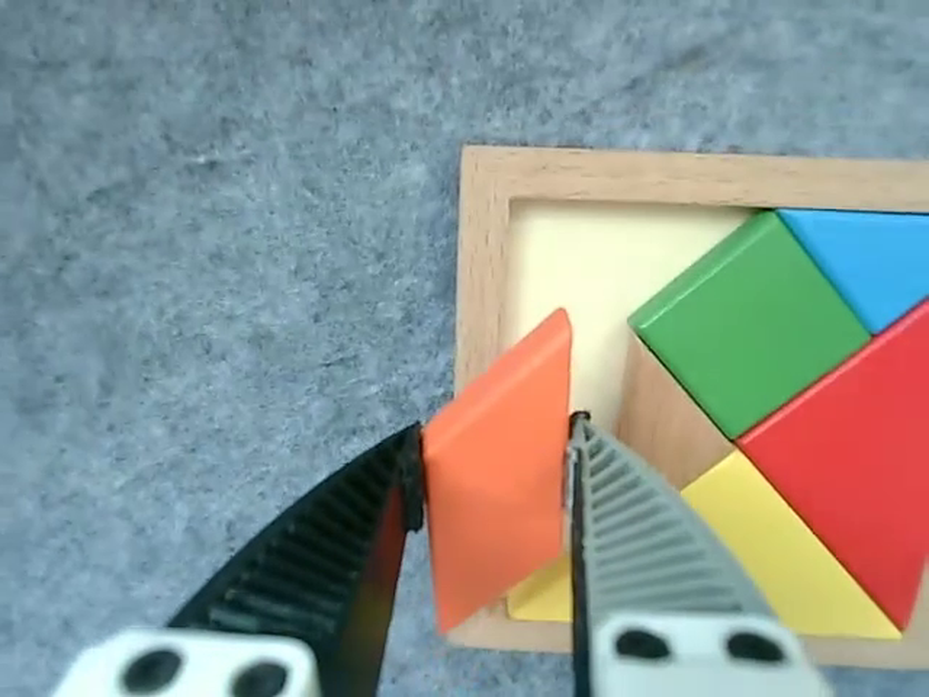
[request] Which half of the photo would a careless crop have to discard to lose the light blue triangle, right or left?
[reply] right
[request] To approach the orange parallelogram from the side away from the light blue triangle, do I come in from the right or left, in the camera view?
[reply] left
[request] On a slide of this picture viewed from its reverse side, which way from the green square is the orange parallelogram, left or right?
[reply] right
